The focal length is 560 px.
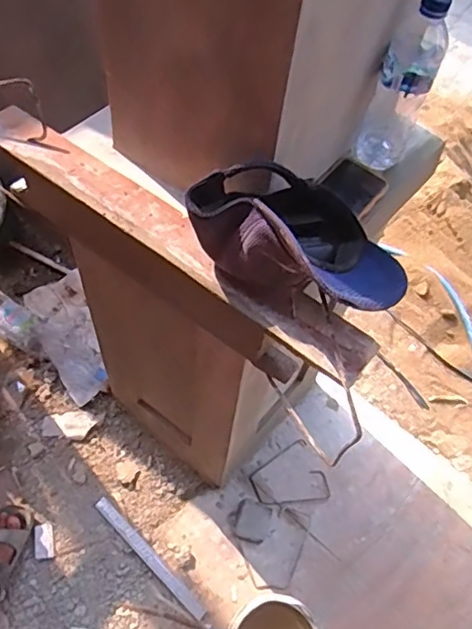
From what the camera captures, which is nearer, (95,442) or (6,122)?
(6,122)

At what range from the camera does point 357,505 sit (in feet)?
4.261

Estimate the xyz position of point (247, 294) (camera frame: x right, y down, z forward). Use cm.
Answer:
(1.3, -2.3, 64.0)

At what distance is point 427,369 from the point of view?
1539mm

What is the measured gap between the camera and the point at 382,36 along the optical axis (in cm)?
64.5

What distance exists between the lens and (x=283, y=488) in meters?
1.301

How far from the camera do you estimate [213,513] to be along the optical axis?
4.126 feet

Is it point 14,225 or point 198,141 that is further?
point 14,225

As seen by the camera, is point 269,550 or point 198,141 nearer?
point 198,141

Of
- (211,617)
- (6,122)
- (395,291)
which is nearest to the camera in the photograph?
(395,291)

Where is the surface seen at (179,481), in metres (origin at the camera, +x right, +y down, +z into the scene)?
(-0.131, 0.388, 1.278)

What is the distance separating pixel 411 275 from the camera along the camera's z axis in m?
1.620

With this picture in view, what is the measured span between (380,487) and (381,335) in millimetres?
419

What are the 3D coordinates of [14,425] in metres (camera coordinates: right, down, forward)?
(-0.503, 0.253, 1.242)

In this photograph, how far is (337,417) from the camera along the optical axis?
1407 mm

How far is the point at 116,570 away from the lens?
1.155 metres

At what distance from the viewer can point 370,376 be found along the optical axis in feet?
4.928

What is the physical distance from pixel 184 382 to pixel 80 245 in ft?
1.043

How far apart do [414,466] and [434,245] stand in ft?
2.191

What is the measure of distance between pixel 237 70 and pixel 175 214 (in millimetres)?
193

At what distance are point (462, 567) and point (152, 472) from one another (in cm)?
72.8

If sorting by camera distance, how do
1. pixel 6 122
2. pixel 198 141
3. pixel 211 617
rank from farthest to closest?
pixel 211 617, pixel 6 122, pixel 198 141

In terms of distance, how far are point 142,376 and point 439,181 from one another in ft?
3.654
